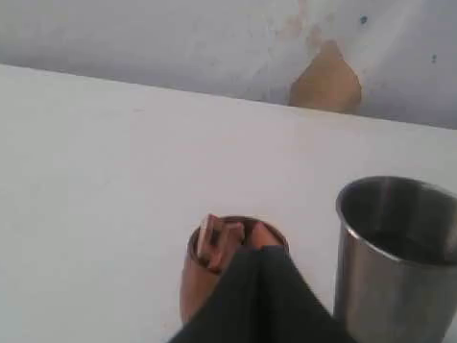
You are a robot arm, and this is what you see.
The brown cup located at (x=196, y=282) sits 7.2 inches from the gripper's fingertips.
